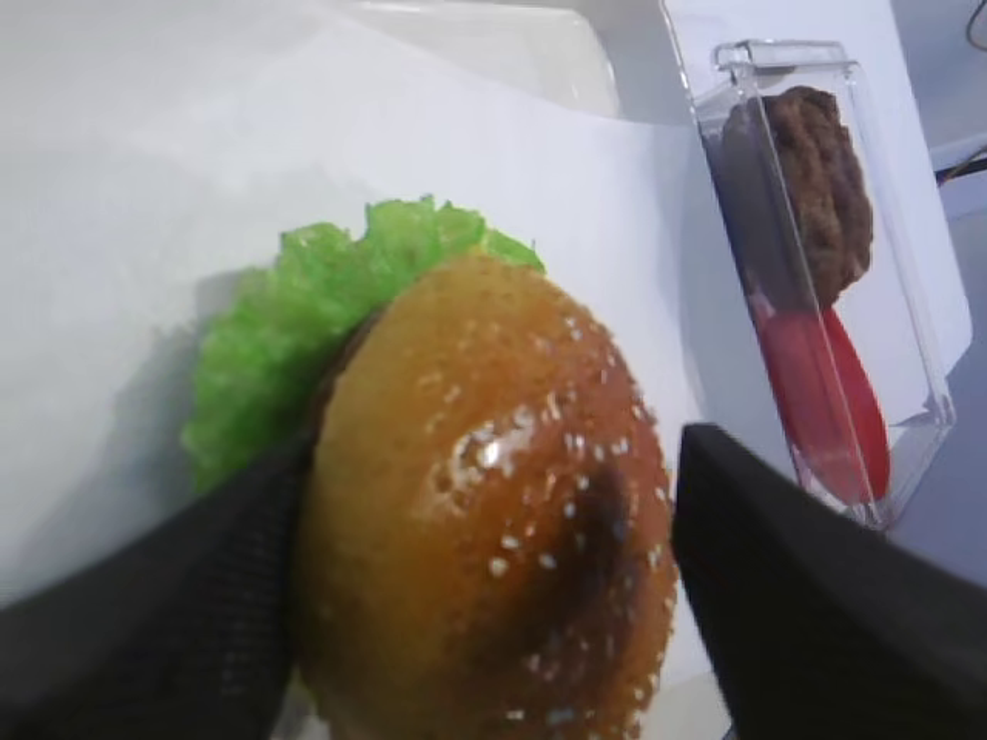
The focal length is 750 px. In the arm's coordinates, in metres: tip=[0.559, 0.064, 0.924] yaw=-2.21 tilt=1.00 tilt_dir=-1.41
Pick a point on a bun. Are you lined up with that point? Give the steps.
Bun: pixel (494, 526)
Spot straight below the gripper: (501, 508)
Offset right in the image ≈ -0.018 m
Offset up in the image ≈ -0.004 m
Image right, in the arm's axes = (cos(yaw), sin(yaw)) = (cos(-2.21), sin(-2.21)) = (-0.597, -0.803)
Image up, in the arm's axes = (-sin(yaw), cos(yaw)) = (0.803, -0.597)
Move = offset right × image right + offset up × image up = -0.018 × (-0.597, -0.803) + (-0.004) × (0.803, -0.597) = (0.008, 0.017) m
New position = tip + move = (0.559, 0.064) + (0.008, 0.017) = (0.567, 0.081) m
Length of the move = √(0.008² + 0.017²) = 0.019 m
Lined up (within 0.02 m)? 0.019 < 0.02, so yes
